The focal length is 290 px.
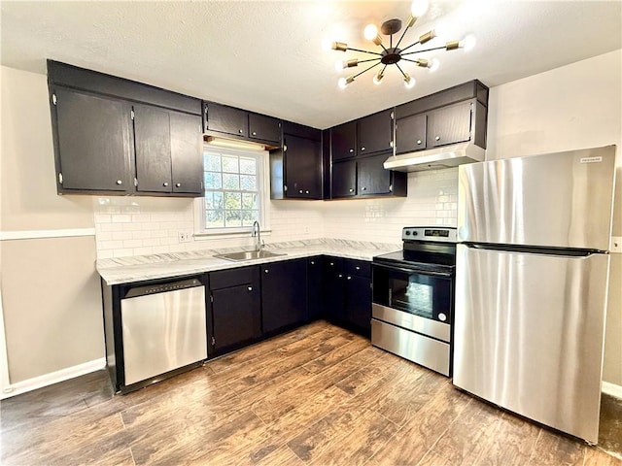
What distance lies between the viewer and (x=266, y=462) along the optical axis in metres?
1.63

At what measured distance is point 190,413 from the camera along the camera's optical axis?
2.03 metres

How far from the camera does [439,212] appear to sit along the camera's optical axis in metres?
3.09

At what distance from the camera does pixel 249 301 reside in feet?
9.64

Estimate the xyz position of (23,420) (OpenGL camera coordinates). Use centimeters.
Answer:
(-194, -127, -196)

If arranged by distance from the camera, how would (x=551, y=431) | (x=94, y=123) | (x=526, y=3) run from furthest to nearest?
1. (x=94, y=123)
2. (x=551, y=431)
3. (x=526, y=3)

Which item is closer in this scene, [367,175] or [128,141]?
[128,141]

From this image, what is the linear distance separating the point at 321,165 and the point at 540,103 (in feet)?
7.66

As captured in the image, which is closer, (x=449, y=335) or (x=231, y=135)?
(x=449, y=335)

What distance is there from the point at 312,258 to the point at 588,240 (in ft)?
7.97

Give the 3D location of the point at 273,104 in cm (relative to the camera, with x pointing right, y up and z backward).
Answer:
(-38, 132, -298)

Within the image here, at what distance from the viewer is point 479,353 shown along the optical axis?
211cm

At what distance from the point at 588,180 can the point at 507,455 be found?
1.64 m

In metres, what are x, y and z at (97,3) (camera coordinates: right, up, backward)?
(-1.12, 1.20, -1.52)

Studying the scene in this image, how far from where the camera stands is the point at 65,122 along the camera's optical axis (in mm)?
2176

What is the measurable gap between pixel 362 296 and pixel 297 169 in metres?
1.75

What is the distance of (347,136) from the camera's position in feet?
11.9

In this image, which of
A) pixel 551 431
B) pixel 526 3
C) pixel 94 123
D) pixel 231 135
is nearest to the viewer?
pixel 526 3

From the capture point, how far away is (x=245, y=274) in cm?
289

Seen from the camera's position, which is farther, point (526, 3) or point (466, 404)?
point (466, 404)

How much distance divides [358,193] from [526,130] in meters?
1.69

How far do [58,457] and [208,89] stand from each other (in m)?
2.79

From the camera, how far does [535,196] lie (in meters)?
1.81
